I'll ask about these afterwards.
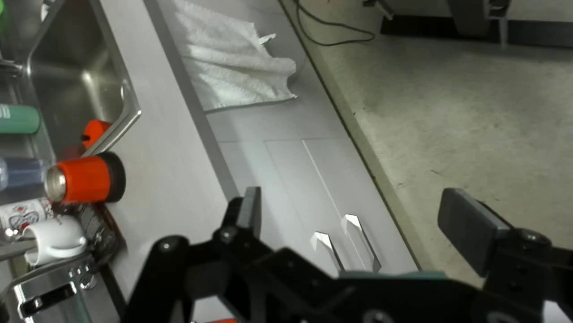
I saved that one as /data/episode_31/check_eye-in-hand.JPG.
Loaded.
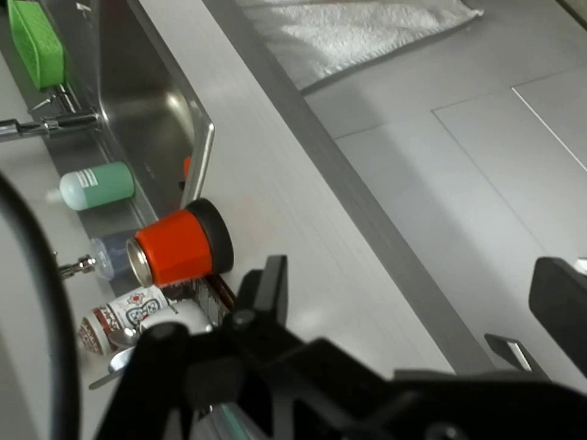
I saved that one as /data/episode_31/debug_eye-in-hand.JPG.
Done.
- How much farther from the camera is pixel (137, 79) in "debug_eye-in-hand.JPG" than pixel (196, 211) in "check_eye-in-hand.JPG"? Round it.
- 14 in
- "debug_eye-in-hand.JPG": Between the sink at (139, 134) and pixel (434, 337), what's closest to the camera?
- pixel (434, 337)
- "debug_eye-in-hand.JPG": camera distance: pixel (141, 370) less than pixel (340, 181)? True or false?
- true
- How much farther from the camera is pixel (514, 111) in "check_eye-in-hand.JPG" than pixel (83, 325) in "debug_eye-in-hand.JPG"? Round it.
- 11 in
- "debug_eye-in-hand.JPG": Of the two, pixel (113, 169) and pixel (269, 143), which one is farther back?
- pixel (113, 169)
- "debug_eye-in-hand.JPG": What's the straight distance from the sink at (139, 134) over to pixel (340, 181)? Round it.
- approximately 27 in
